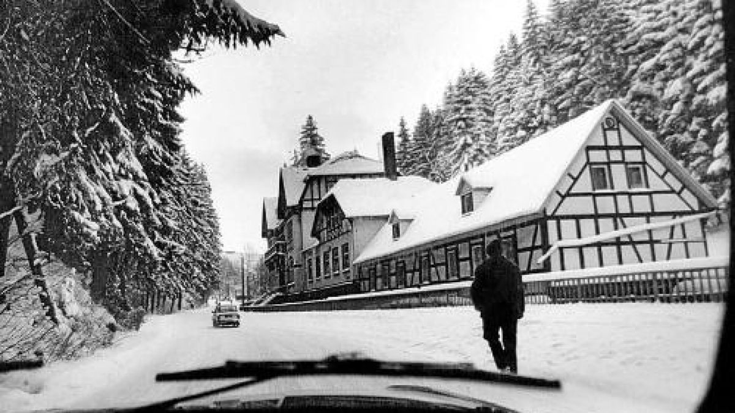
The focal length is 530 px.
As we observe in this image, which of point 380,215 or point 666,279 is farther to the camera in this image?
point 380,215

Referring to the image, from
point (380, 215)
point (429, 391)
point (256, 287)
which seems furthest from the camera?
point (380, 215)

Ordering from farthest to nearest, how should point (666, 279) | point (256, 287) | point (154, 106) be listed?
point (256, 287) > point (154, 106) > point (666, 279)

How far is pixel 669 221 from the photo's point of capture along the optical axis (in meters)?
2.98

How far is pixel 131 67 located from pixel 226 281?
4850mm

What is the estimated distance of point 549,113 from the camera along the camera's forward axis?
3.51 meters

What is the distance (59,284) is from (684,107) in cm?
814

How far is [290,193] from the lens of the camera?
8.27m

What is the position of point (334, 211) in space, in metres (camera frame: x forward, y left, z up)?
(35.69, 2.24, -0.33)

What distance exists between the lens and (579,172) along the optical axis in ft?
14.7

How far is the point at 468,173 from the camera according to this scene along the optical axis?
4.71m

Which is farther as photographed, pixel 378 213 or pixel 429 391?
pixel 378 213

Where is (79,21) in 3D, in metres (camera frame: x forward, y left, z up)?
(5.07, 2.75, 1.77)

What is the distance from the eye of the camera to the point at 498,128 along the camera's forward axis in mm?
3893

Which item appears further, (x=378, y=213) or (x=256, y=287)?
(x=378, y=213)

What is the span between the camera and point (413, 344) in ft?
27.8

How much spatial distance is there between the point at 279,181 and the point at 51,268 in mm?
5042

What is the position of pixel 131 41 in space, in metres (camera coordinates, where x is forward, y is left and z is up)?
(5.17, 2.29, 1.61)

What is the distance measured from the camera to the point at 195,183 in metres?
4.45

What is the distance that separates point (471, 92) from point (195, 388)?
9.38 feet

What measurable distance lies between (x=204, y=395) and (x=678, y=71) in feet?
7.94

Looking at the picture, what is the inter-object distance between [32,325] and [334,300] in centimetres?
1302

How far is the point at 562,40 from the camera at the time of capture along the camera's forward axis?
334 centimetres
